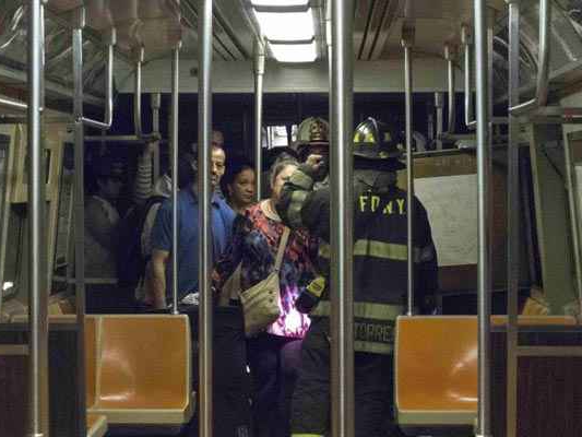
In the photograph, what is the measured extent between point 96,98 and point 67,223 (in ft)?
5.62

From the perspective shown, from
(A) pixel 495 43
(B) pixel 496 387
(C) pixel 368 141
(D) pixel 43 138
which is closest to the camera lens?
(D) pixel 43 138

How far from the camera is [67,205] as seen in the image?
14.6 feet

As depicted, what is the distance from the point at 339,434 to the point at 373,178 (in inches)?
97.6

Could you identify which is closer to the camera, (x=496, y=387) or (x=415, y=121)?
(x=496, y=387)

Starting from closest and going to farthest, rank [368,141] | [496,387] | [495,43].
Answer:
1. [496,387]
2. [368,141]
3. [495,43]

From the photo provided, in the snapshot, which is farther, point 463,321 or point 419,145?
point 419,145

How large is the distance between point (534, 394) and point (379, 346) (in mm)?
1116

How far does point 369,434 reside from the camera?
13.0 ft

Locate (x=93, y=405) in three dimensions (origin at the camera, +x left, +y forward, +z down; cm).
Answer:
(84, 421, 80)

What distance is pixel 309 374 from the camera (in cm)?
388

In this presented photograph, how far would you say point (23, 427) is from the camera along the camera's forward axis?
2859 mm

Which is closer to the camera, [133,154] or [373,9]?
[373,9]

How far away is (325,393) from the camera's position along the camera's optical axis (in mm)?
3861

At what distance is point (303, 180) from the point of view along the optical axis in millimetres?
3893

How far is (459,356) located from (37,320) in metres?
2.89

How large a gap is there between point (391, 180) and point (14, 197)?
4.63 feet

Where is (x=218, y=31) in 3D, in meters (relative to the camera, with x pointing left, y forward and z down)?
(0.39, 5.40, -1.02)

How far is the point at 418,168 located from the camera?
5774mm

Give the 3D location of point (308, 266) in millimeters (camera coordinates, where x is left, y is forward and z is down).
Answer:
(-79, 4478, 215)

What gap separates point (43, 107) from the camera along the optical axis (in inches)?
70.2

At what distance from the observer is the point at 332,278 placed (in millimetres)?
1359

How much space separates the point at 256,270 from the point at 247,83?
1877 millimetres
